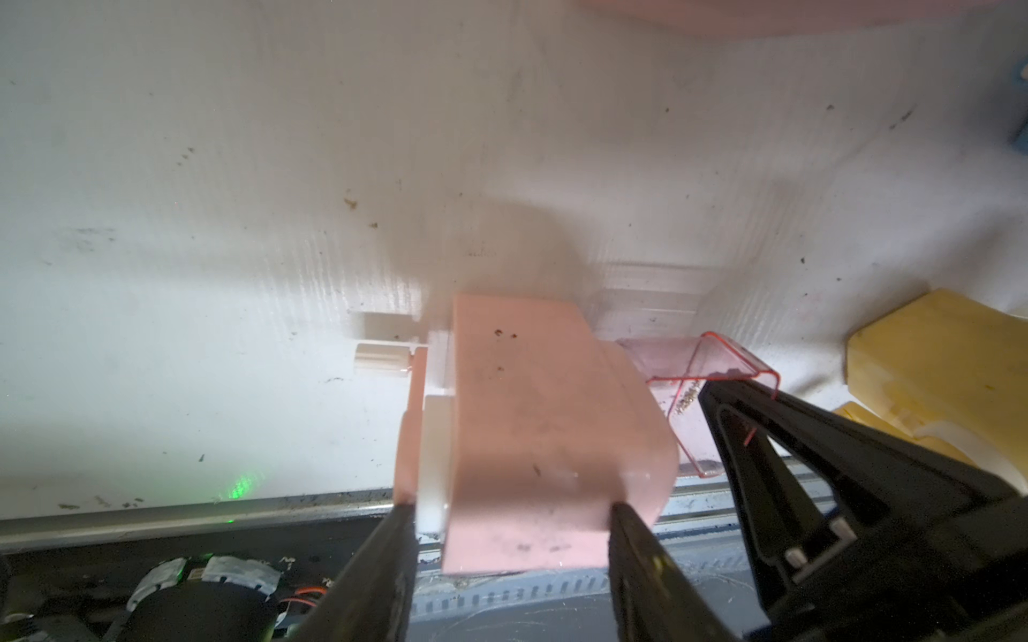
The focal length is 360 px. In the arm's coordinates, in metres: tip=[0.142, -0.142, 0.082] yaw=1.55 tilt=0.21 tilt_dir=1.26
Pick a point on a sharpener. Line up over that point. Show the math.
Sharpener: at (534, 423)
Spot straight below the gripper: (512, 523)
Gap right in the picture ≈ 0.007 m
Gap up in the picture ≈ 0.024 m
Picture right, in the arm's axes = (cos(yaw), sin(yaw)) = (cos(1.55), sin(1.55)) = (0.021, 1.000)
Picture up, in the arm's axes = (-sin(yaw), cos(yaw)) = (-1.000, 0.021)
Move = gap right * picture right + gap up * picture up = 0.007 * (0.021, 1.000) + 0.024 * (-1.000, 0.021) = (-0.024, 0.008) m
New position = tip + move = (0.142, -0.142) + (-0.024, 0.008) = (0.118, -0.134) m
Distance to move = sqrt((-0.024)^2 + 0.008^2) = 0.025 m
Lined up already (within 0.02 m)? 0.025 >= 0.02, so no
